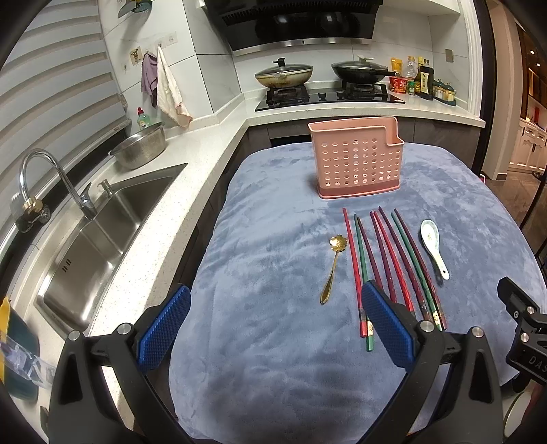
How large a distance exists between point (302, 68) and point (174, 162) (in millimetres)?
784

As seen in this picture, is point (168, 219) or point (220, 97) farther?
point (220, 97)

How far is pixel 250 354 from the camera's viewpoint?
22.6 cm

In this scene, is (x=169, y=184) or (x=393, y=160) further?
(x=169, y=184)

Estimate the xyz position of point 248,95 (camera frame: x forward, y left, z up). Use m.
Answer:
(1.254, 0.177, 0.868)

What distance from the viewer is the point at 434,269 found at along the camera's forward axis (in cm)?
24.8

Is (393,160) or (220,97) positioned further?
(220,97)

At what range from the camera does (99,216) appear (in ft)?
1.81

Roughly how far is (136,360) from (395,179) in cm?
47.4

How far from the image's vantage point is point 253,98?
122.8 centimetres

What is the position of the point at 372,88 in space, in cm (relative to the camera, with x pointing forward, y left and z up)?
(89.7, -54.4, 73.4)

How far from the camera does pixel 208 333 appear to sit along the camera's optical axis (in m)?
0.25

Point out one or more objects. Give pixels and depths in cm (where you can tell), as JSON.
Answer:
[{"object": "white ceramic spoon", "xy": [434, 246], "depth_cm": 26.8}, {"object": "gold flower-bowl spoon", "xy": [333, 264], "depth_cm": 30.2}, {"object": "steel sink", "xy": [99, 235], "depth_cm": 54.4}, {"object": "faucet", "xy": [70, 189]}, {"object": "pink perforated utensil holder", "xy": [357, 160], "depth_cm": 35.9}, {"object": "metal colander", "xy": [140, 146], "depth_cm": 64.8}]

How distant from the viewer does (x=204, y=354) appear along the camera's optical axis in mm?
229

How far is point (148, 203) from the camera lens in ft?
2.10

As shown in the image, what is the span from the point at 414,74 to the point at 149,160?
161.7 centimetres

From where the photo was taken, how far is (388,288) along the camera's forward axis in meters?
0.25

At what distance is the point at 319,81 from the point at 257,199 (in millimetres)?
1171
